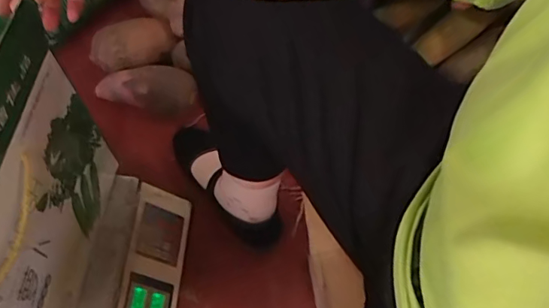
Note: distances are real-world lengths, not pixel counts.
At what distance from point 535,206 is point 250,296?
1.733 ft

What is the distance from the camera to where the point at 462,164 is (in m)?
0.322

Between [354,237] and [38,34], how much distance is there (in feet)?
1.125

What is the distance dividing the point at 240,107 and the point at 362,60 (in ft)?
0.389

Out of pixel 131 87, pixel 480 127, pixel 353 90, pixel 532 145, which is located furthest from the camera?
pixel 131 87

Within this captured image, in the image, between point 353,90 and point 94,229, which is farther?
point 94,229

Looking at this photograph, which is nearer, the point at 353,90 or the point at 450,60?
the point at 353,90

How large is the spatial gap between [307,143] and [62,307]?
353 mm

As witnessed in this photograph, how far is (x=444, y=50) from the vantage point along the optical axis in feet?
2.970

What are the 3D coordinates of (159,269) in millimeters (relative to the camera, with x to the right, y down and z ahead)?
(-166, 167, 683)

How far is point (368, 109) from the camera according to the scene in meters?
0.440

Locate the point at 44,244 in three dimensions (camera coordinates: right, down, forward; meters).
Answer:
(-0.243, 0.096, 0.482)

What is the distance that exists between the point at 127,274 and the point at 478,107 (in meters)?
0.485

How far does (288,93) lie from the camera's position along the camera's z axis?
0.456 m

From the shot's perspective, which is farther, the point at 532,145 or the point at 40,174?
the point at 40,174

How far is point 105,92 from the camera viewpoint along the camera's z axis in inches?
31.77

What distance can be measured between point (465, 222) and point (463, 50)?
654 millimetres

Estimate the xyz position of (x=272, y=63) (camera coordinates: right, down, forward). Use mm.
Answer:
(-4, -80, 440)

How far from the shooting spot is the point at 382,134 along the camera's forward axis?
445mm

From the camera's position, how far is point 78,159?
1.782ft

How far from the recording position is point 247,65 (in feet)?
1.450

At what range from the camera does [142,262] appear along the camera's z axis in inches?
25.98

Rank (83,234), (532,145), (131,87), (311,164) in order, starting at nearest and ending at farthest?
(532,145)
(311,164)
(83,234)
(131,87)
